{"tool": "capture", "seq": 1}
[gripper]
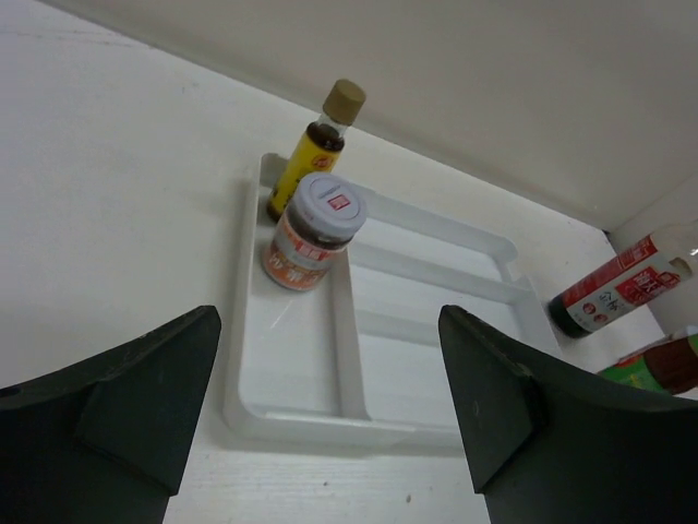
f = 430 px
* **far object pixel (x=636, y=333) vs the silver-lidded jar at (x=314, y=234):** pixel (x=636, y=333)
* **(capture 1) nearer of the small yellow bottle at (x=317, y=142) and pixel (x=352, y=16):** the small yellow bottle at (x=317, y=142)
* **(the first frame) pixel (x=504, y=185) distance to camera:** 30.5 in
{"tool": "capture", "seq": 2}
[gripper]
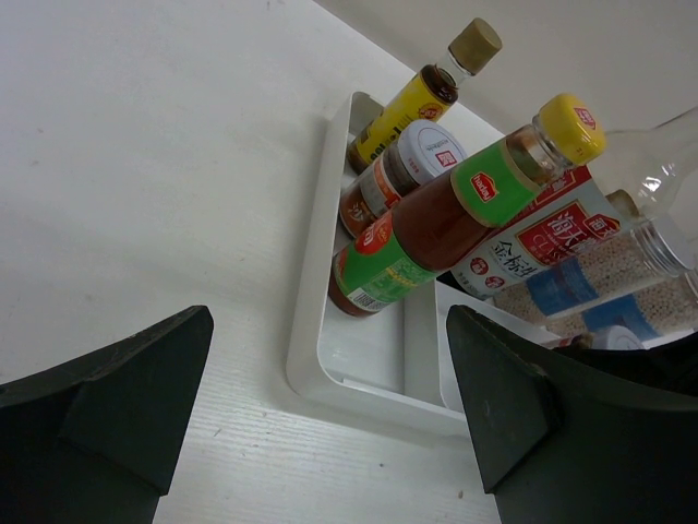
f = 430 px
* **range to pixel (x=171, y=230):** 10.6 in
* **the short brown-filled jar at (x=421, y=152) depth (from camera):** 11.2 in
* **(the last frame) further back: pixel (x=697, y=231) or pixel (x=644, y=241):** pixel (x=697, y=231)
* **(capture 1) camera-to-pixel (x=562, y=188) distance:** 30.9 in
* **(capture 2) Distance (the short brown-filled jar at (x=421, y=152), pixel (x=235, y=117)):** 6.2 in
